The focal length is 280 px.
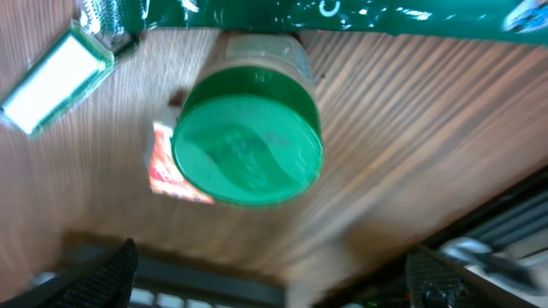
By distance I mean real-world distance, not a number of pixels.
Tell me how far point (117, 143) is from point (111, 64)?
102 millimetres

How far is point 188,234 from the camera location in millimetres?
328

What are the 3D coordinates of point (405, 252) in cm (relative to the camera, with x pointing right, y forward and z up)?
(16.3, 33.6, -12.1)

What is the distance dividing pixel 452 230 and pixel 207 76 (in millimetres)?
299

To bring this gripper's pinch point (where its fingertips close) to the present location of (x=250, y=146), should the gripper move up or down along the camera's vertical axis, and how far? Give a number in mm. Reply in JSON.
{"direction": "up", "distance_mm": 38}

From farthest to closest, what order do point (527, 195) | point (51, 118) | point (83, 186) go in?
point (83, 186) → point (527, 195) → point (51, 118)

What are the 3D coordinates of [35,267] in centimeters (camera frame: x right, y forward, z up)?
(-35.0, 40.8, -16.9)

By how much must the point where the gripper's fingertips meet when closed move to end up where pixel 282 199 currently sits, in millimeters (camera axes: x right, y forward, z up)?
(5, 39, 12)

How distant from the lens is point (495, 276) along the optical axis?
27.6cm

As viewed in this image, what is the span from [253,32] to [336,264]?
12.49 inches

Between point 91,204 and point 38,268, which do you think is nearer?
point 91,204

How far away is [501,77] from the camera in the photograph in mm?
182

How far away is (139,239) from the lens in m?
0.340

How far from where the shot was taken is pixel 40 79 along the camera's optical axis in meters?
0.161

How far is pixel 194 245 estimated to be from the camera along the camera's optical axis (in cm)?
34.2

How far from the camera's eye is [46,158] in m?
0.252

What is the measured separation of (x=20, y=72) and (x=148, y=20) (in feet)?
0.457

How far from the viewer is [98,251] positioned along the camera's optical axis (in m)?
0.348

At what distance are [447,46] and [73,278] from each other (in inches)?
8.30

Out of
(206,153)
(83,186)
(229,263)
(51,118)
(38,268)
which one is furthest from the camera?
(38,268)

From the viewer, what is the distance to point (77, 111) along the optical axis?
215mm

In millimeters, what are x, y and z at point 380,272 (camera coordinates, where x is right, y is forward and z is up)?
(142, 360, -156)

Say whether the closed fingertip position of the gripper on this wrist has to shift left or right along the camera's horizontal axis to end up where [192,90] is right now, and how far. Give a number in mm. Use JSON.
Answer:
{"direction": "left", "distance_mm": 35}

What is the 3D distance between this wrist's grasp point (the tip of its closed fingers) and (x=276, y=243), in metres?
0.248

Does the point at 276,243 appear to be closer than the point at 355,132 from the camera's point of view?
No

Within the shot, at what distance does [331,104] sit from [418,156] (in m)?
0.093

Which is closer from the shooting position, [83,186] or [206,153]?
[206,153]
